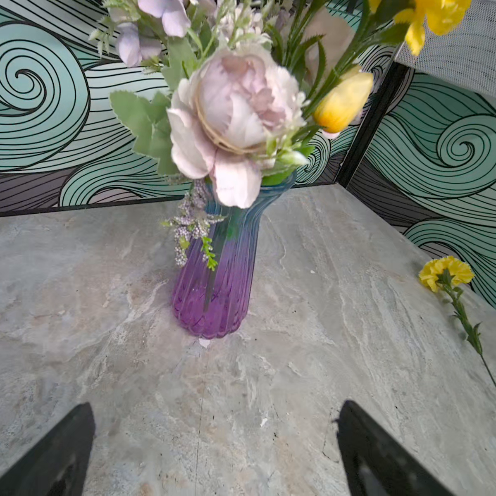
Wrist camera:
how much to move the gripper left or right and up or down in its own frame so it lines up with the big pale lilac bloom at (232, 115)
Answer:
0.007 m to the right / 0.084 m up
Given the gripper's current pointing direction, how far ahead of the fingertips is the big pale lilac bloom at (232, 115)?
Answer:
About 0.068 m
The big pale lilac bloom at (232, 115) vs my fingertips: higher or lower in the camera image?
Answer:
Higher
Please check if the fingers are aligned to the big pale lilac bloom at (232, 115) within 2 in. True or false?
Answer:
False
